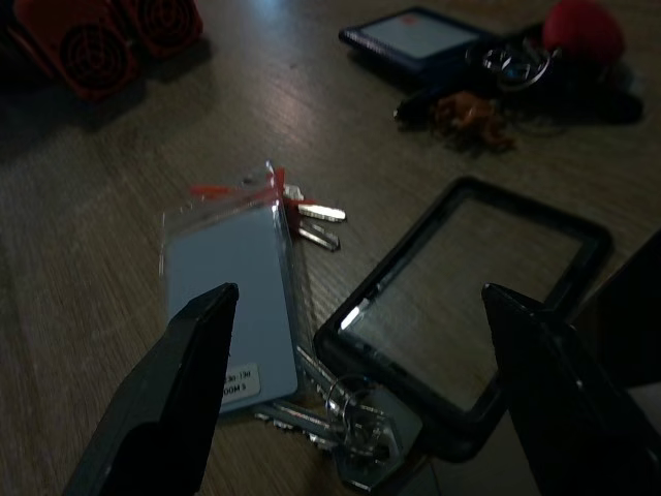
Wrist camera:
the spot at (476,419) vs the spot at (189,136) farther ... The spot at (189,136).
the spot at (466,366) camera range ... 14.2 cm.
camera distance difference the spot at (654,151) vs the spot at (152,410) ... 11.1 cm.
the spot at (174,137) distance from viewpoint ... 28.2 cm.
